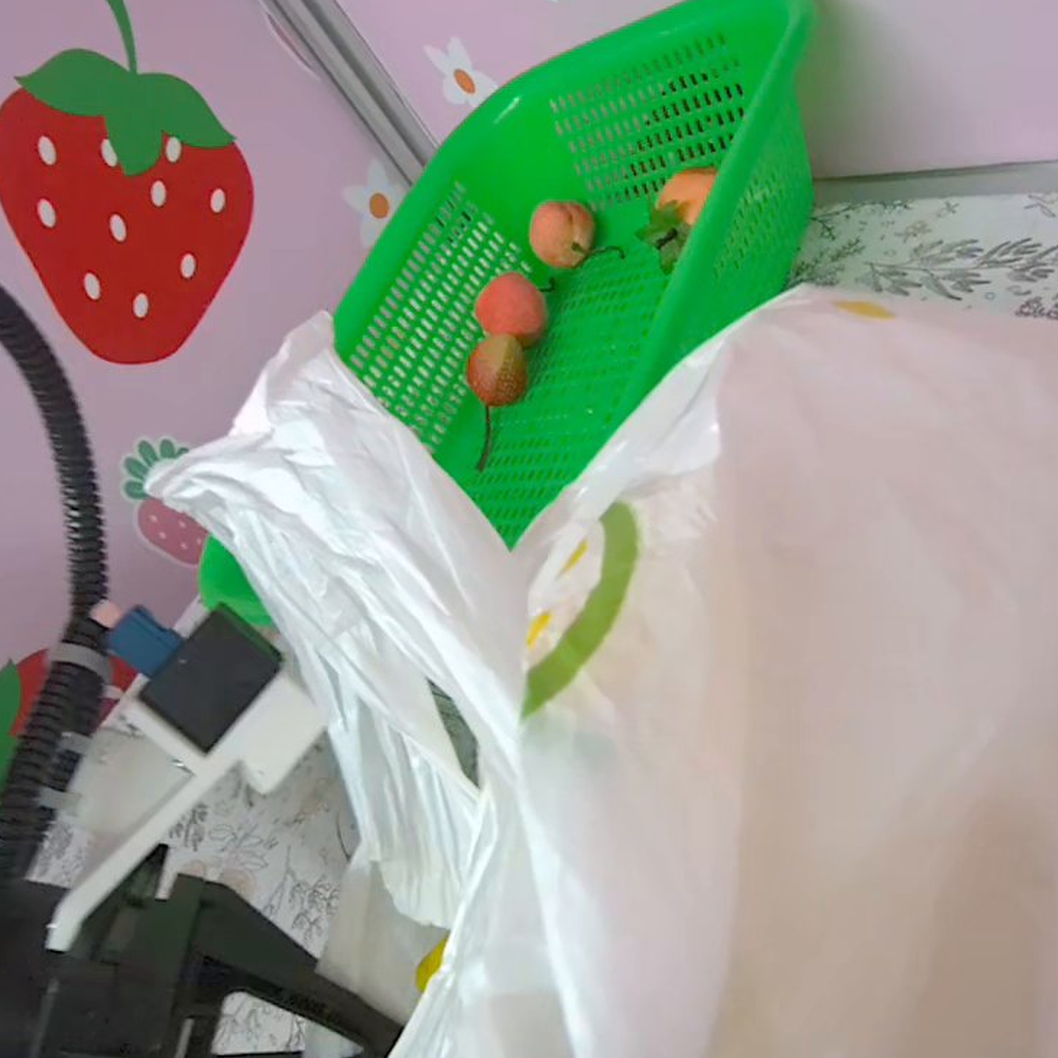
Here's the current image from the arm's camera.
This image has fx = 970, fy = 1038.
If the photo were rotated a quarter turn counterclockwise, would the red fruit at pixel (125, 190) end up nearer the top or bottom? Return JSON. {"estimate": "bottom"}
With 12 o'clock as straight ahead, which is closer to the direction of the red fruit at pixel (125, 190) for a viewer at the camera looking where it looks: 3 o'clock or 9 o'clock? Return JSON. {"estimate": "9 o'clock"}
